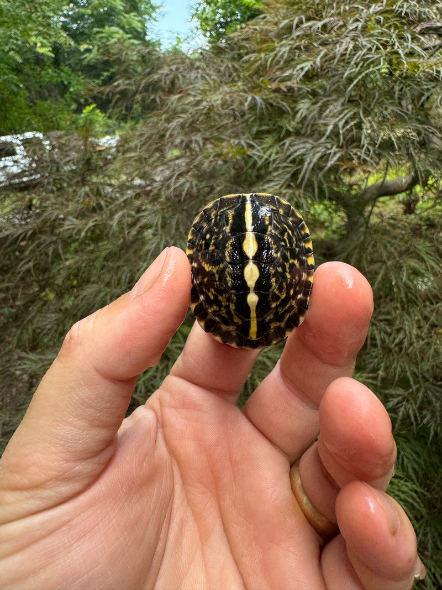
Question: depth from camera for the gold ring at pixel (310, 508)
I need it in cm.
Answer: Close to 10.3 cm.

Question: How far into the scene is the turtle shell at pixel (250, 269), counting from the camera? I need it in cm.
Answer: Roughly 10.3 cm from the viewpoint.

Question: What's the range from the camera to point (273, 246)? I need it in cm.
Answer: 10.5 cm or so.

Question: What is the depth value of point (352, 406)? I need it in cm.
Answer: Somewhere near 9.0 cm.

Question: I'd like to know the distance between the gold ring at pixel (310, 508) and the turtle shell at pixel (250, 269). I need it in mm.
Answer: I get 55 mm.

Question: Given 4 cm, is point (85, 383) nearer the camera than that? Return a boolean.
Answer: false

